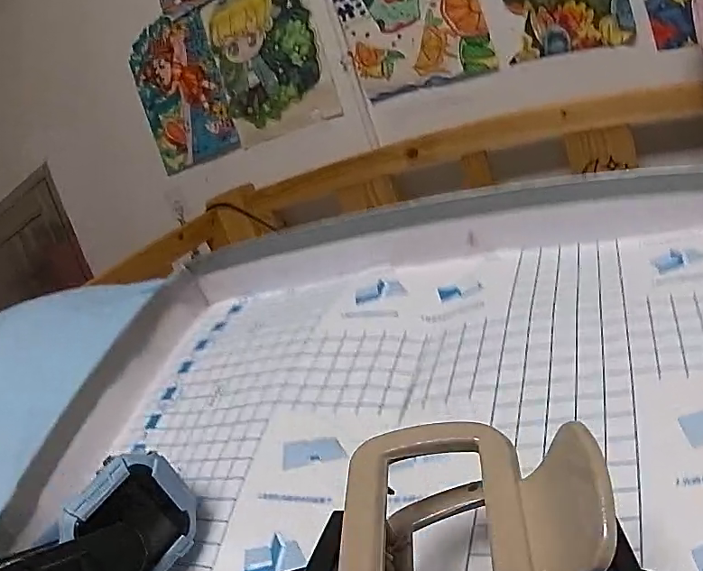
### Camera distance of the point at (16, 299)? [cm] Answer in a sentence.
The point at (16, 299) has a depth from the camera of 185.5 centimetres.

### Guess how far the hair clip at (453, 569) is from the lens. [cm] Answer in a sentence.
The hair clip at (453, 569) appears at a camera distance of 13.8 centimetres.

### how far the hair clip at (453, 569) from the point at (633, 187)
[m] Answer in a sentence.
The estimated distance from the point at (633, 187) to the hair clip at (453, 569) is 0.196 metres.

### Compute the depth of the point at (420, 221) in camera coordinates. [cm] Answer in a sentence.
Measured from the camera, the point at (420, 221) is 29.2 centimetres away.

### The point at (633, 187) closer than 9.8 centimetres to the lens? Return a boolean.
False

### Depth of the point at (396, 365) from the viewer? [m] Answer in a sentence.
The camera is separated from the point at (396, 365) by 0.231 metres.

